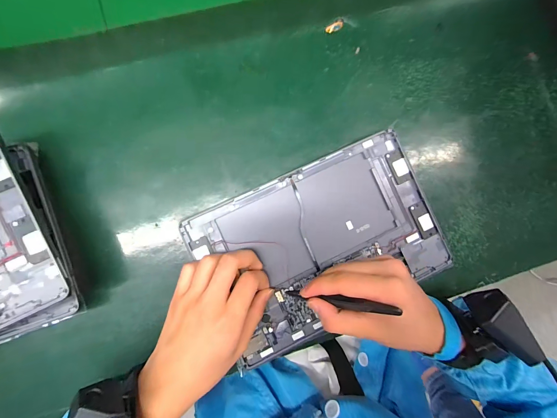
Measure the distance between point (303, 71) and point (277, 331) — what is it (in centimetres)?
28.9

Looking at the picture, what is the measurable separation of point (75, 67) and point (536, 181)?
55.2 cm

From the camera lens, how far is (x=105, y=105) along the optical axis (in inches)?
11.92

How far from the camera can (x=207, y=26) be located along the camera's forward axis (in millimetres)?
308

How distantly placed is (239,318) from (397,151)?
9.47 inches

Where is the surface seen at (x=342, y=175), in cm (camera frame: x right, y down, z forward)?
(7.1, -3.7, 31.1)

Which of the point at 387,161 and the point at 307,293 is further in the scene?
the point at 387,161

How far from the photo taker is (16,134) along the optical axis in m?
0.281

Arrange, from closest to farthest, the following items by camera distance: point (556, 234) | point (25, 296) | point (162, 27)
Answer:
point (25, 296), point (162, 27), point (556, 234)

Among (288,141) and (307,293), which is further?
(288,141)

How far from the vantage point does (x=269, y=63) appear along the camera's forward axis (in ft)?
1.045

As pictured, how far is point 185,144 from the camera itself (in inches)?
12.27

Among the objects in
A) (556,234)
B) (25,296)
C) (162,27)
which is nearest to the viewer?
(25,296)

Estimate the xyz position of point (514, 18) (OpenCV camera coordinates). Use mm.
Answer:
(286, -231, 342)

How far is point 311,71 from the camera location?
32.4cm

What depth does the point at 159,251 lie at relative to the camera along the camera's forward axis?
30.3 centimetres

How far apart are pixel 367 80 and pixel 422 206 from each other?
0.157 meters

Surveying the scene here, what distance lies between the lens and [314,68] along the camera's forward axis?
0.325m

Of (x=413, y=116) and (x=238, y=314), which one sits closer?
(x=238, y=314)

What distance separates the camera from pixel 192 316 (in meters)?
0.243

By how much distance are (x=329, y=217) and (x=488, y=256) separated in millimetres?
204

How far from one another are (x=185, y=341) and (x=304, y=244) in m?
0.145

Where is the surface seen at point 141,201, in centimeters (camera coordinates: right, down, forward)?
(-14.7, -0.8, 30.3)
